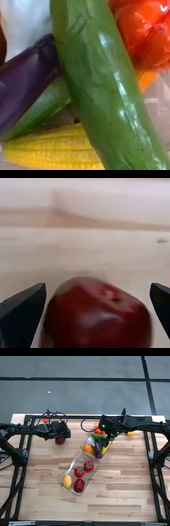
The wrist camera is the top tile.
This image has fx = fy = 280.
Operator: Find the distance between the green cucumber at x=109, y=95 and the camera. No need to be exact.
Robot: 16 cm.
Operator: how far apart the green cucumber at x=109, y=95 and pixel x=89, y=7
No need to be exact.
Robot: 5 cm.
Operator: Please estimate how far pixel x=71, y=126 lies from pixel x=63, y=70. No need to be exact.
Robot: 6 cm.
Operator: What margin of depth does pixel x=23, y=163 have over pixel x=63, y=70? No need to be exact.
Robot: 5 cm.
Operator: How far from the camera would you say pixel x=37, y=43 is? No need to be exact.
Robot: 20 cm.
Operator: For the log: distance between pixel x=37, y=43 and pixel x=106, y=140? No need to be exact.
Robot: 8 cm.
